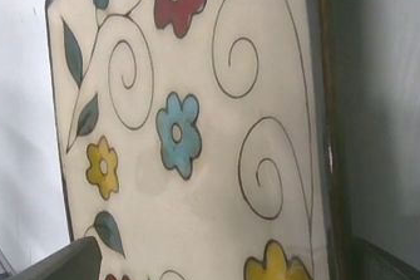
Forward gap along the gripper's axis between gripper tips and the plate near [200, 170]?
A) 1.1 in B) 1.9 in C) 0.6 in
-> B
